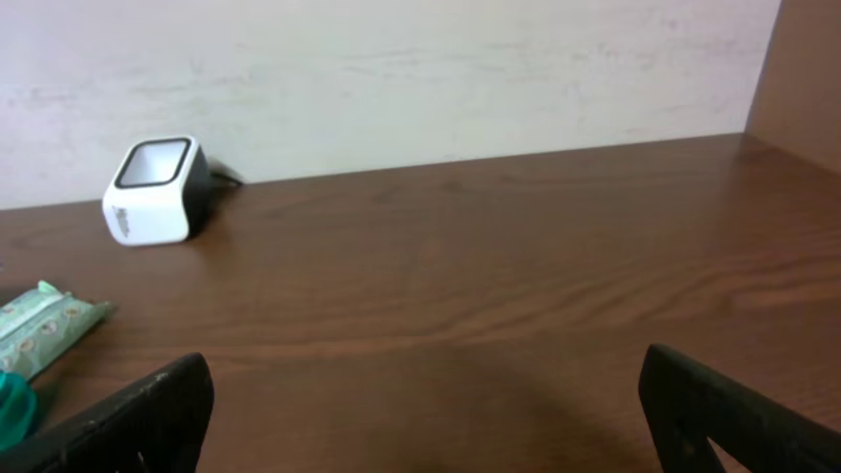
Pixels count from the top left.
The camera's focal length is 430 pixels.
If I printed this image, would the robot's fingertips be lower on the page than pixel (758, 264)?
Yes.

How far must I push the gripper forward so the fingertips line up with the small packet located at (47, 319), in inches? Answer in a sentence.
Moving straight along its axis, the tool tip reaches the level of the small packet located at (47, 319) after 8 inches.

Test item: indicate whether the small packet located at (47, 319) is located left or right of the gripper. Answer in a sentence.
The lateral correction needed for the small packet located at (47, 319) is to the left.

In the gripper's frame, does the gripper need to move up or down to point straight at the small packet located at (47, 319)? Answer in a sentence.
In the gripper's own frame, pointing straight at the small packet located at (47, 319) requires the gripper to move down.

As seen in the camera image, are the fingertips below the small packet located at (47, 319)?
Yes.

